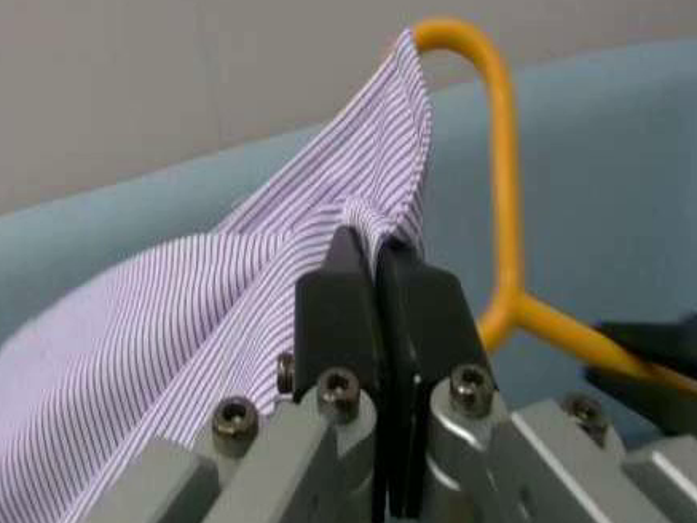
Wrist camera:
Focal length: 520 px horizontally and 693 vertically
### Need depth of point (618,286) from the camera. Round it.
26 inches.

### Compared to point (407,262), how much farther from the lens is point (590,192)? Round it.
20 inches.

### Tell me: point (468,343) or point (63,129), which is nearer the camera?
Point (468,343).

